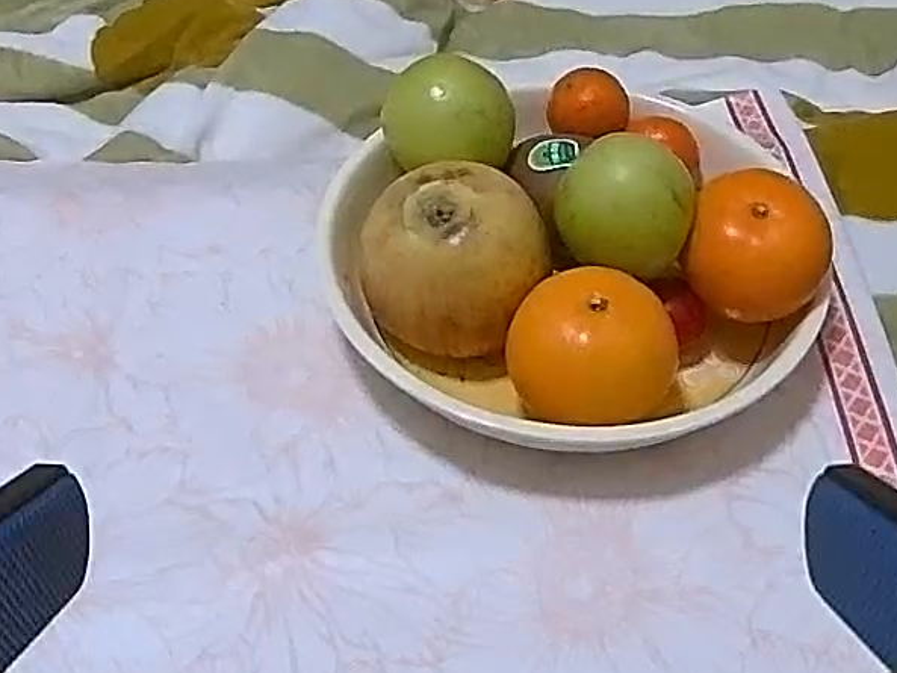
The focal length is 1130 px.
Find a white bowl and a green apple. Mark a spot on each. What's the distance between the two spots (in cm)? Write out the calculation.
White bowl: pixel (770, 353), depth ≈ 40.8 cm
Green apple: pixel (442, 108), depth ≈ 44.4 cm
Gap across the image ≈ 15.4 cm
Depth gap = 44.4 − 40.8 = 3.6 cm
Distance = √(gap across the image² + depth gap²) = √(15.4² + 3.6²) = 15.8 cm
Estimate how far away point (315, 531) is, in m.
0.372
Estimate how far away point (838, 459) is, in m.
0.390
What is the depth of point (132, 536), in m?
0.369
